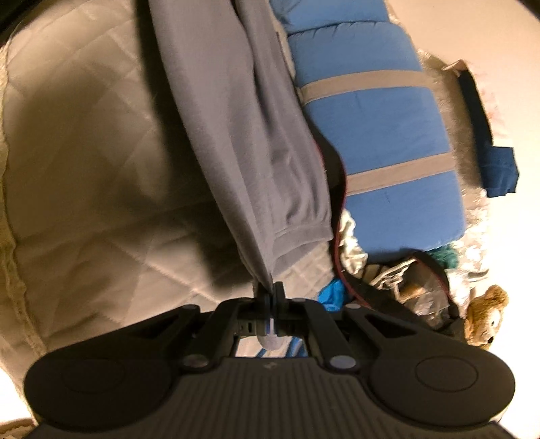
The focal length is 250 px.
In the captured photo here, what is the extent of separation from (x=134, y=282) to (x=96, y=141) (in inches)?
3.87

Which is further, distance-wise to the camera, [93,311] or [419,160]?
[419,160]

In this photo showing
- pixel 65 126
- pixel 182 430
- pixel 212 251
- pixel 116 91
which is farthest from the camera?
pixel 212 251

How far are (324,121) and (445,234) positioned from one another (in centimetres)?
38.3

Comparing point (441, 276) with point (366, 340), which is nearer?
point (366, 340)

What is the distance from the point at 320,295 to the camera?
0.422 meters

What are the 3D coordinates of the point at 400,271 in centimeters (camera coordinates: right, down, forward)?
(28.0, 8.9, 47.5)

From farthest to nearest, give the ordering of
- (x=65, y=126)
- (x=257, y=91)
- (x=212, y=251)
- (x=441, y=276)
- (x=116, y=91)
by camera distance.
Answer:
(x=441, y=276) → (x=257, y=91) → (x=212, y=251) → (x=116, y=91) → (x=65, y=126)

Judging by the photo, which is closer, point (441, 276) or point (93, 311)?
point (93, 311)

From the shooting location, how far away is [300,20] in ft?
1.530

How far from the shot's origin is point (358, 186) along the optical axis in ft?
1.652

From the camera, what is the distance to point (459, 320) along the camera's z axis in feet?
1.396

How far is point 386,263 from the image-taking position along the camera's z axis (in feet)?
1.712

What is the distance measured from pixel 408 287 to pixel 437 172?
0.269m

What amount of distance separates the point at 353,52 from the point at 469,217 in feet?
1.759

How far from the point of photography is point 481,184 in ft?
1.643

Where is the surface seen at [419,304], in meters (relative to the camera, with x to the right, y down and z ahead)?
(0.313, 0.155, 0.437)

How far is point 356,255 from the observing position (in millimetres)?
502

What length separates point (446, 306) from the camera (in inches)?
16.84

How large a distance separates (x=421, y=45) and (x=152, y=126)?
99.0 cm

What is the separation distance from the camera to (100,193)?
13.4 centimetres

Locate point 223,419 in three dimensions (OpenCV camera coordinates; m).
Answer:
(-0.009, 0.038, 0.039)

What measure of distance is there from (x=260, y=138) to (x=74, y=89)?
0.214 metres
